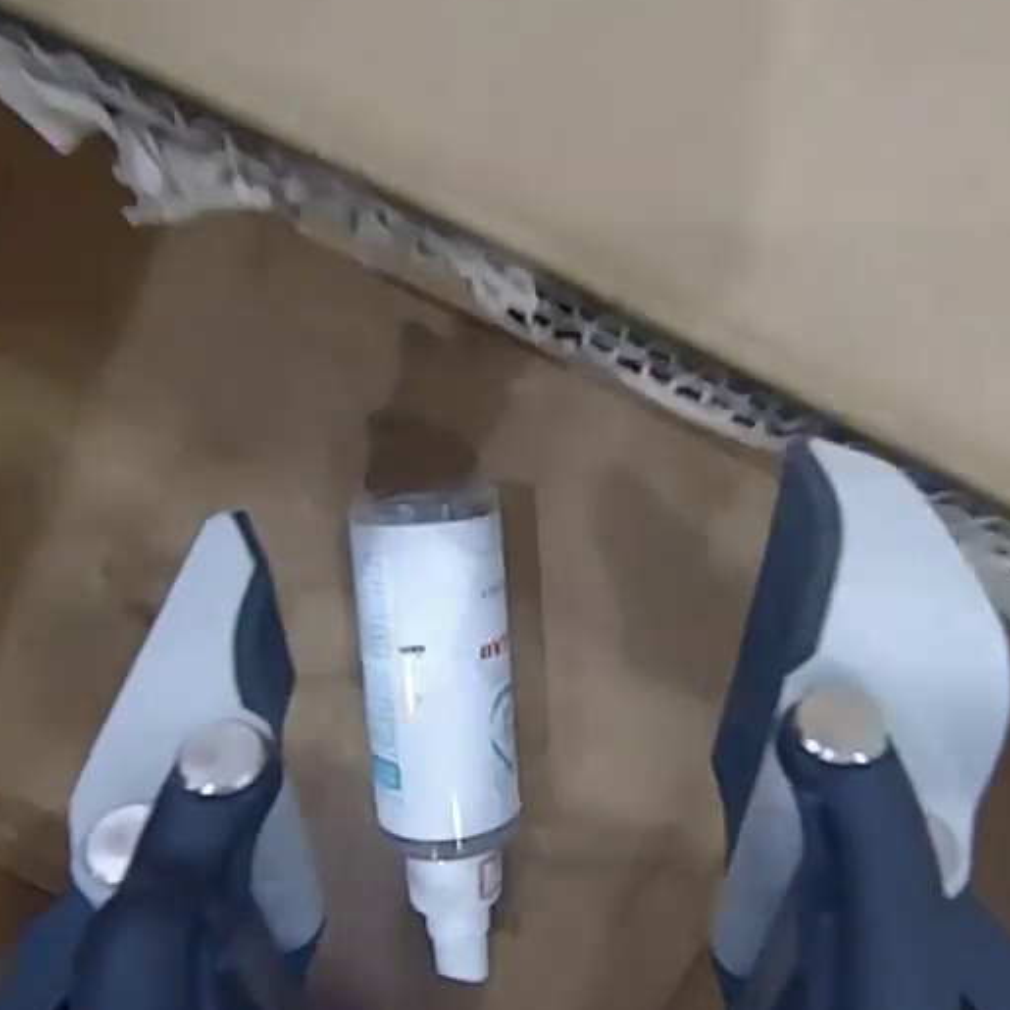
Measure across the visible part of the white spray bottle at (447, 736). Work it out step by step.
True size ≈ 3.7 cm
Opposite edges: (367, 743), (515, 731)
Size in pixels = √((515 - 367)² + (743 - 731)²) = 148 px
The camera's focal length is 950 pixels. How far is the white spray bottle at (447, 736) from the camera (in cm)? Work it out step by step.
Distance from the camera = focal length × true size / size in pixels = 950 × 3.7 / 148 = 23.8 cm
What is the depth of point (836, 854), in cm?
7.1
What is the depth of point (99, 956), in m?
0.070
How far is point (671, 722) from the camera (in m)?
0.276
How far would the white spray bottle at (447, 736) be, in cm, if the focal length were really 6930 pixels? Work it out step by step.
Distance from the camera = focal length × true size / size in pixels = 6930 × 3.7 / 148 = 173.2 cm
